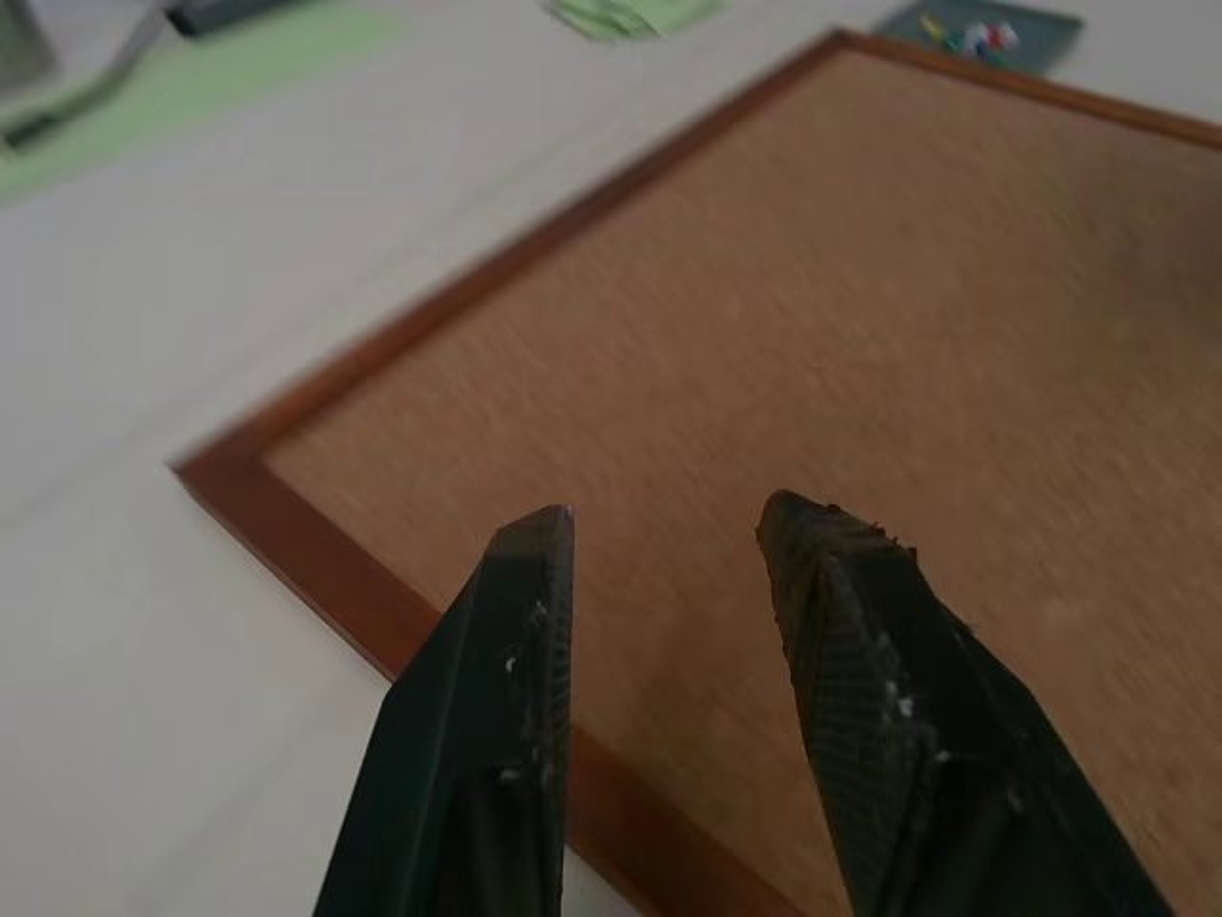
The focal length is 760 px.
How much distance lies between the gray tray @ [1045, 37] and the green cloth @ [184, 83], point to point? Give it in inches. About 18.7 inches
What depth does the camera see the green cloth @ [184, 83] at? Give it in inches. About 16.3 inches
